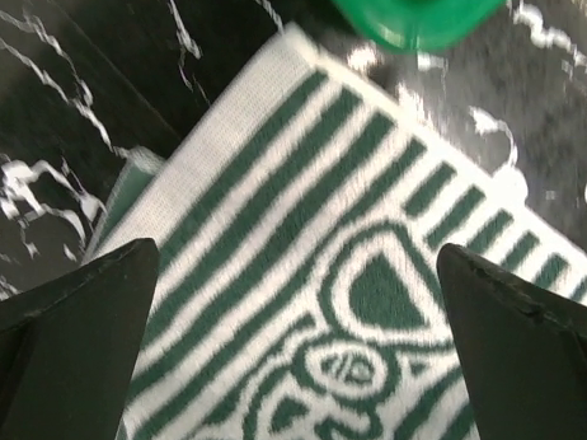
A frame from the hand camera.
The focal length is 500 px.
Q: The striped cloth at (297, 368) within 2.4 inches of the fingers' ends? Answer yes or no.
A: no
